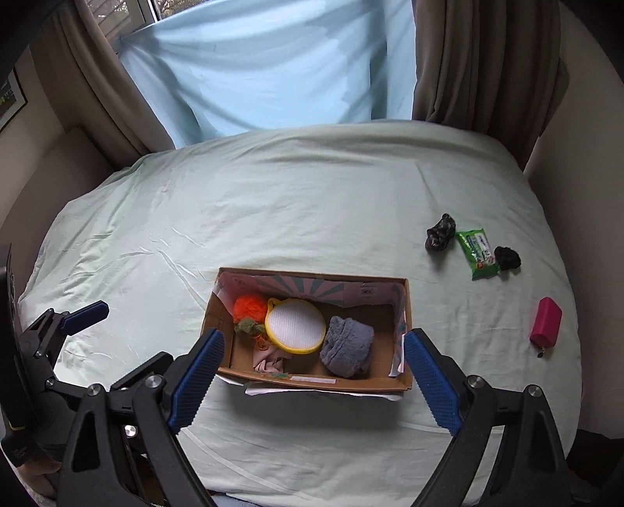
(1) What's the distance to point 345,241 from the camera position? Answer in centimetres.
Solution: 44.3
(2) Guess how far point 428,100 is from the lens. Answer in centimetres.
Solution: 53.0
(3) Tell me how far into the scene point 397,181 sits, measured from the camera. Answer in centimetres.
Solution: 49.5
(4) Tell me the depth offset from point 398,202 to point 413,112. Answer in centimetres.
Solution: 14.1
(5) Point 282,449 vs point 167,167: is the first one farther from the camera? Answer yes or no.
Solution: No.
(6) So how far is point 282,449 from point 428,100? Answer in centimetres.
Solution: 90.1
